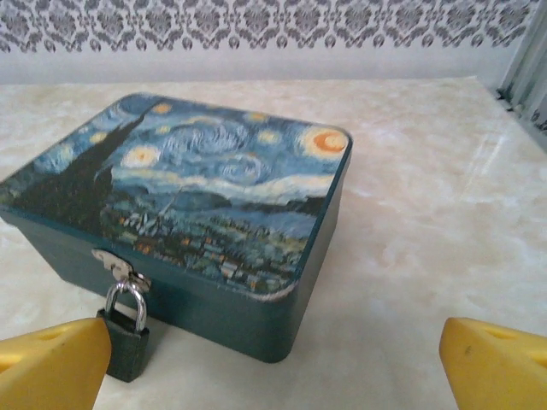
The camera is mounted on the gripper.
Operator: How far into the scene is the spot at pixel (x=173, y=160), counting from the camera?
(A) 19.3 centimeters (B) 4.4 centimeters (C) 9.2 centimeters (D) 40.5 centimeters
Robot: (A)
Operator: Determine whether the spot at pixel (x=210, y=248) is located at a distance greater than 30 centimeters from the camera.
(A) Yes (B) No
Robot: (B)
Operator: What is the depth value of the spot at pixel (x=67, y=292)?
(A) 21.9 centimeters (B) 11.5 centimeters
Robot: (A)
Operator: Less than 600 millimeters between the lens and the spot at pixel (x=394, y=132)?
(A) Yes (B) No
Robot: (A)
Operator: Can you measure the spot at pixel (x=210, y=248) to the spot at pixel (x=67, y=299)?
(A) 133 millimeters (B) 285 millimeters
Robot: (A)
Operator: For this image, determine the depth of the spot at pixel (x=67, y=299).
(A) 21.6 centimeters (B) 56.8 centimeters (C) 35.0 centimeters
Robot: (A)
